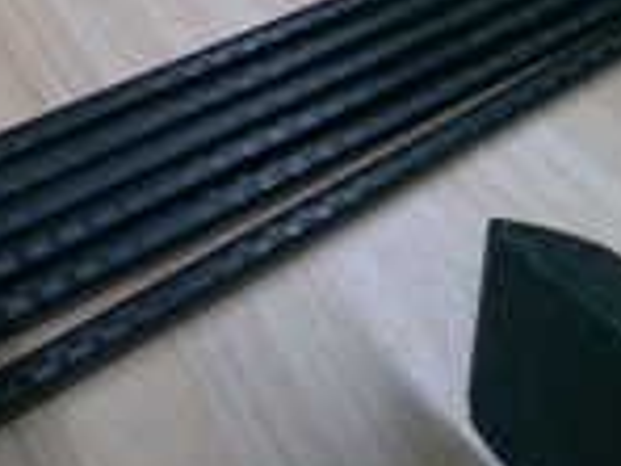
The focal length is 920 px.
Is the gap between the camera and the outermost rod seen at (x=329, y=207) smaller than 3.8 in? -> no
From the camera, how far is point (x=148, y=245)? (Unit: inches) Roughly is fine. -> 5 in, roughly.
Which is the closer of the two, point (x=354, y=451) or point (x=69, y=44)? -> Point (x=354, y=451) is closer.
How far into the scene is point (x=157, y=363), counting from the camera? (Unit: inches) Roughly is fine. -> The camera is 4 in from point (x=157, y=363).
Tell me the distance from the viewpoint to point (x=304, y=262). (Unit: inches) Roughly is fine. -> Depth: 5 in.
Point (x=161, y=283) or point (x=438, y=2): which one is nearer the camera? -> Point (x=161, y=283).
